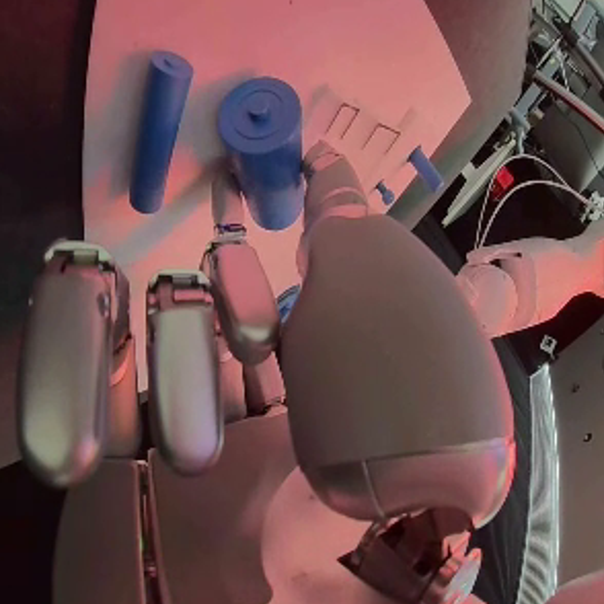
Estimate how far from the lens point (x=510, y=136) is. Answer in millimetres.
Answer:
Around 1063 mm
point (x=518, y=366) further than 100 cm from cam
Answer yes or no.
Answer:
Yes
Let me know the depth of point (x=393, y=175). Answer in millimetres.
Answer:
Around 274 mm
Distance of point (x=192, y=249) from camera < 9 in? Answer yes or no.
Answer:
Yes
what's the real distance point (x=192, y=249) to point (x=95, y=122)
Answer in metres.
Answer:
Around 0.094 m
